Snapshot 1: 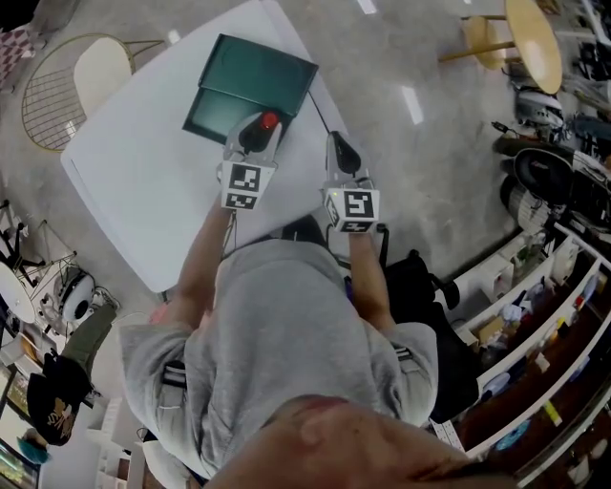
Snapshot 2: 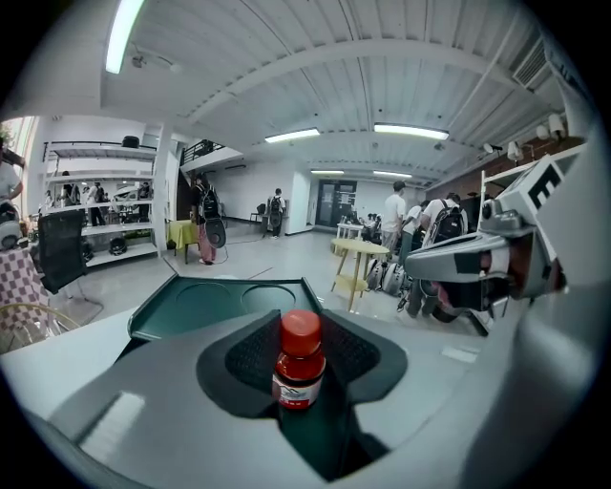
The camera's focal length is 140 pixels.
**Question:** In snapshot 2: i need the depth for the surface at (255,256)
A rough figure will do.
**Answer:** 3.0 meters

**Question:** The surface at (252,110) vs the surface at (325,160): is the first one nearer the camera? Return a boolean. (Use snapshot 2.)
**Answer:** true

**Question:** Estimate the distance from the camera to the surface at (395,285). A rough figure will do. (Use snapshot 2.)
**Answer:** 1.9 meters

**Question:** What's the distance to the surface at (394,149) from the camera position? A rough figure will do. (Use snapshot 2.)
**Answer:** 3.3 meters

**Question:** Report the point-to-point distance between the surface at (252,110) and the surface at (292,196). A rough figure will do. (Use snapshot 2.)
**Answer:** 3.1 meters

